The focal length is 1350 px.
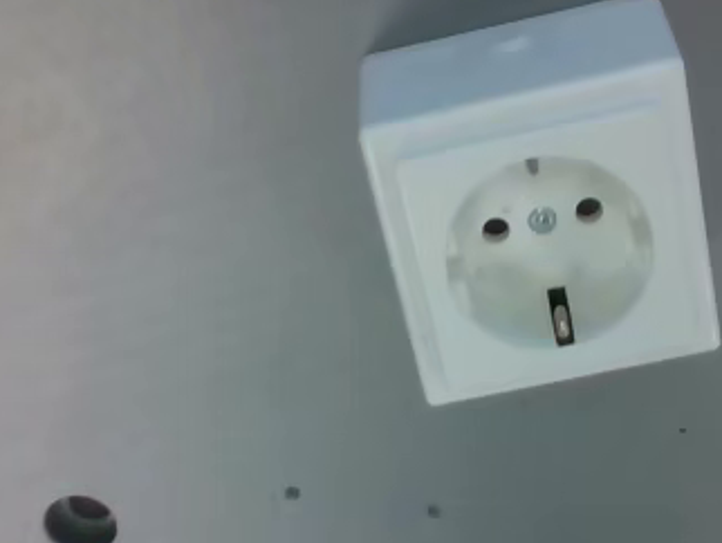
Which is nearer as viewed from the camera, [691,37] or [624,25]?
[624,25]

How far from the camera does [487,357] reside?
270mm

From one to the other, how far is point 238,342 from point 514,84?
0.105 meters

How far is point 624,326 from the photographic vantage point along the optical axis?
0.266 metres

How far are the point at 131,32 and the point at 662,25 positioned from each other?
112 mm

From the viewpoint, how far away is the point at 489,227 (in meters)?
0.278

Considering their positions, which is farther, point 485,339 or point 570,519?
point 570,519

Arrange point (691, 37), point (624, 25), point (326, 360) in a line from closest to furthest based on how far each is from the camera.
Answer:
point (624, 25) → point (691, 37) → point (326, 360)

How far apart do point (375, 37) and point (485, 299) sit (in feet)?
0.209

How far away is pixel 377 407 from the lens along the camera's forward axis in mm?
333

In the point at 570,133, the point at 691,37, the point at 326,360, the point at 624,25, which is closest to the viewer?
the point at 570,133

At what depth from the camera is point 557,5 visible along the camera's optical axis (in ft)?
0.957

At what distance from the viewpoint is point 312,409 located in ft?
1.096

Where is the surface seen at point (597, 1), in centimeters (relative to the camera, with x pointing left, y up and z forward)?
(-5.0, 5.7, 29.1)

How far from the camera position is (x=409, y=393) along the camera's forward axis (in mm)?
331

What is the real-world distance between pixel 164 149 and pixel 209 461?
82mm

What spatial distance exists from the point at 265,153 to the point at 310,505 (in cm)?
9.4

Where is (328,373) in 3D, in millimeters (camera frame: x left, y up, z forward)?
(8, -25, 330)

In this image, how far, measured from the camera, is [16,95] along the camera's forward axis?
30.6 cm

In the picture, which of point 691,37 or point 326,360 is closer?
point 691,37

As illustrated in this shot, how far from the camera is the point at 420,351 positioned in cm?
27.2

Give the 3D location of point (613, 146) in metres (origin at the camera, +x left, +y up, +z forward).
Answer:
(-0.047, 0.023, 0.251)

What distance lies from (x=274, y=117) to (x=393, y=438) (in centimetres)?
8.6
